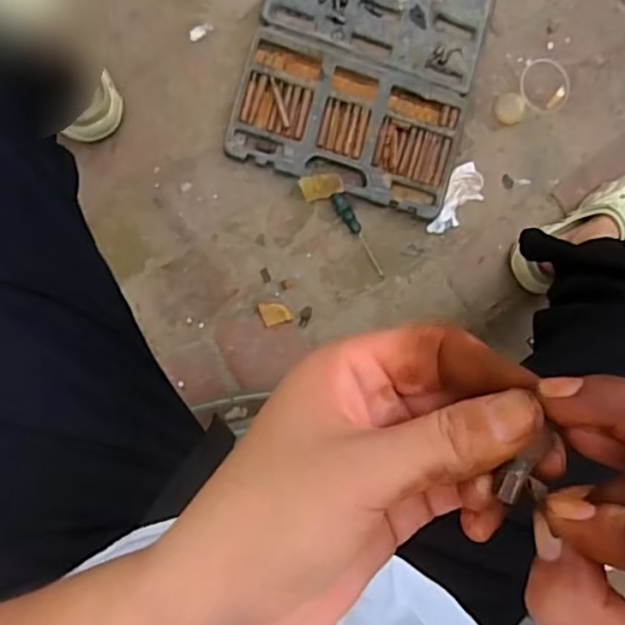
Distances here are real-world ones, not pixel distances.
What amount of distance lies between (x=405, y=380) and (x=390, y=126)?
79.1 cm

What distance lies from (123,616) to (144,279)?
756mm

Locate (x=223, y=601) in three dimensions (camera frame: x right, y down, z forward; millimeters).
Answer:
(-25, 81, 173)

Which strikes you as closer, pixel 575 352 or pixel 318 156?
pixel 575 352

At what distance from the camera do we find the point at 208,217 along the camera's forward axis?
3.010ft

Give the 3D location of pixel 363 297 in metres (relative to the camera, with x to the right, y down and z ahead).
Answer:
(0.077, -0.024, 0.953)

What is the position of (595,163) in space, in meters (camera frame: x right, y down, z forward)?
(0.462, -0.243, 1.017)

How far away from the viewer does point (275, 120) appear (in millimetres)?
908

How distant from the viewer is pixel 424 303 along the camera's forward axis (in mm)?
964

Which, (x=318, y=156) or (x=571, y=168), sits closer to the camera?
(x=318, y=156)

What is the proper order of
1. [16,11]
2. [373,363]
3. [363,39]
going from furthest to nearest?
[363,39] > [16,11] > [373,363]

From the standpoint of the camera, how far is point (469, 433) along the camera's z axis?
17.5 cm

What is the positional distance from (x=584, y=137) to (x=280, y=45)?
512 mm

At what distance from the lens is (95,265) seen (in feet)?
1.598

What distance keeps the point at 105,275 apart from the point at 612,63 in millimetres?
922

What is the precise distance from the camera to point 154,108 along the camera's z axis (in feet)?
2.969

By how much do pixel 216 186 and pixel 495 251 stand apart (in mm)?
444

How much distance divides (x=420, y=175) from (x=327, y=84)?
7.47 inches

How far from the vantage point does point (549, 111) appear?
100.4 centimetres

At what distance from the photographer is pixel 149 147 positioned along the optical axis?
909 millimetres

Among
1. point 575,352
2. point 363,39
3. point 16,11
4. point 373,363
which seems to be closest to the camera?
point 373,363

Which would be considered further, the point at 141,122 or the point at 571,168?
the point at 571,168

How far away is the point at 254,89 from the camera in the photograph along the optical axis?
2.960 feet
